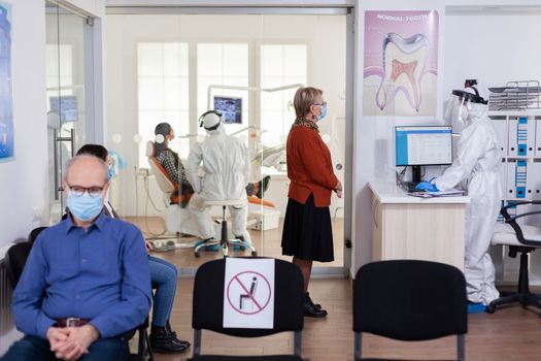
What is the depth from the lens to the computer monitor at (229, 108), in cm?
587.1
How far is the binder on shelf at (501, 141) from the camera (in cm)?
551.6
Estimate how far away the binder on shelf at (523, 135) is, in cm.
551.6
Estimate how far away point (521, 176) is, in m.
5.598
